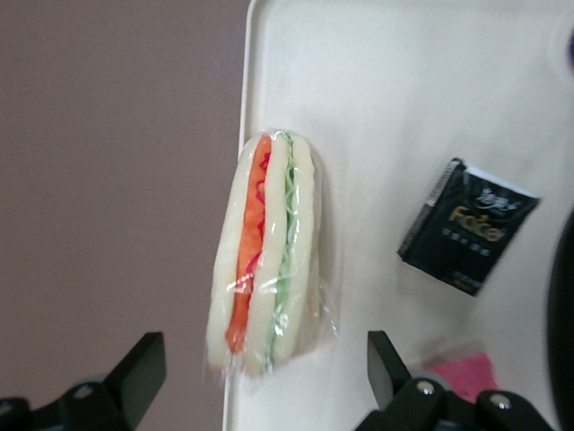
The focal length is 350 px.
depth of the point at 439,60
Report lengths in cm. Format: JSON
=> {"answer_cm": 22.0}
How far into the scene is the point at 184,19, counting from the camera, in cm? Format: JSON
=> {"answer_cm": 23.7}
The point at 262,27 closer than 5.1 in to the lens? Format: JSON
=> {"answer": false}
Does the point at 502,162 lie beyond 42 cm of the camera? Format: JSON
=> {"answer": false}
